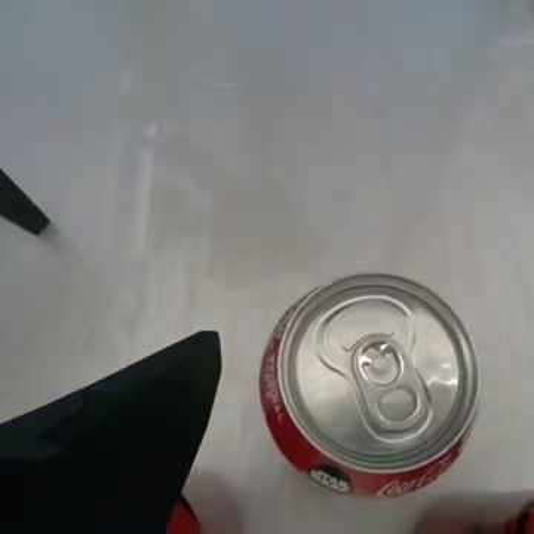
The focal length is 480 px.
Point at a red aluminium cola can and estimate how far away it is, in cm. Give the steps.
Pixel: (373, 380)
Edge pixels: (369, 273), (369, 494)
Apparent span = 494 − 273 = 221 px
Real span ≈ 6.1 cm
Depth = focal length × real span ÷ apparent span = 480 × 6.1 ÷ 221 = 13.2 cm
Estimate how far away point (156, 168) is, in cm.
29.7
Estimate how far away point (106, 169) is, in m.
0.29
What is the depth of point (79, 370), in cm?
24.3
